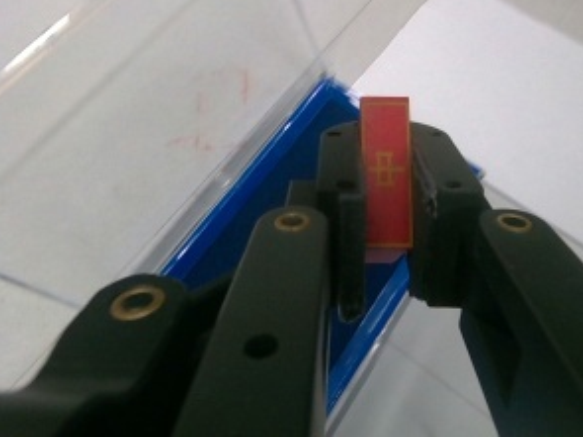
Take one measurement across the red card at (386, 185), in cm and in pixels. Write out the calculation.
True span ~ 3.7 cm
Endpoints: (386, 97), (386, 250)
Span in the image = 250 - 97 = 153 px
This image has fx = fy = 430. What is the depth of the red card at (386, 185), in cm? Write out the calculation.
Depth = focal length * true span / span in the image = 430 * 3.7 / 153 = 10.4 cm
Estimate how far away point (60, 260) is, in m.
0.180
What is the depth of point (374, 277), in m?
0.169
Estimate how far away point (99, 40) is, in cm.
21.7
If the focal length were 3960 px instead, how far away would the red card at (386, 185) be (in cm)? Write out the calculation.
Depth = focal length * true span / span in the image = 3960 * 3.7 / 153 = 95.8 cm
